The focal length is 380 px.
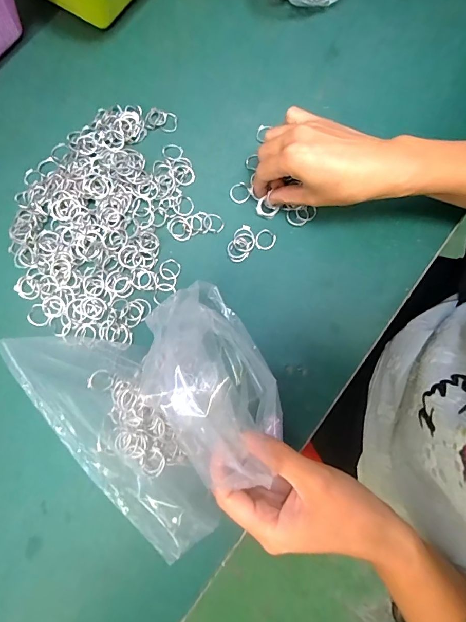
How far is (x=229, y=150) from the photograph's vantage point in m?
0.390

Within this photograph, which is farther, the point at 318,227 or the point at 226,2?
the point at 226,2

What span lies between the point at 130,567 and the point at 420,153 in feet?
1.322

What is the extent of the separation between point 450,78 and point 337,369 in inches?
13.45

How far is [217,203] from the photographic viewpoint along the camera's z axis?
37.5 centimetres

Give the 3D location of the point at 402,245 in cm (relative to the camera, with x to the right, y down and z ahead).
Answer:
(16.3, -6.5, 37.0)

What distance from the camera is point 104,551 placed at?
0.321 meters

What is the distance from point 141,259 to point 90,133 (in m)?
0.149

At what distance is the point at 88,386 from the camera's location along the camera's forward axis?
1.040 ft

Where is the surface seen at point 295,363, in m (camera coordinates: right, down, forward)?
(0.056, 0.046, 0.347)

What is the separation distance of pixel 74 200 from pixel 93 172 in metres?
0.035

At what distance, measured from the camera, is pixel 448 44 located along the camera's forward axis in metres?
0.412

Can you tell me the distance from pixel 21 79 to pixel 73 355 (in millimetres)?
346

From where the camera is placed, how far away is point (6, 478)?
1.089 ft

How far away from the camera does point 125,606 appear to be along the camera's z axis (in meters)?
0.312

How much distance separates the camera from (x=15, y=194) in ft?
1.229

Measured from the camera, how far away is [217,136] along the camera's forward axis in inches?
15.60

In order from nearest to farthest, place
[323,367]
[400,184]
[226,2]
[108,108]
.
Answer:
[400,184] → [323,367] → [108,108] → [226,2]

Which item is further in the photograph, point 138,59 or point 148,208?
point 138,59

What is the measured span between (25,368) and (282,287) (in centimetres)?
22.9

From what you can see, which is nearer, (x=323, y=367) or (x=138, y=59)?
(x=323, y=367)

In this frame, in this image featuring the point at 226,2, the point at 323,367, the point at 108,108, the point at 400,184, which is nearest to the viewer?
the point at 400,184

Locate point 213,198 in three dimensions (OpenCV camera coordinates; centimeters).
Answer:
(-2.0, -11.6, 37.6)
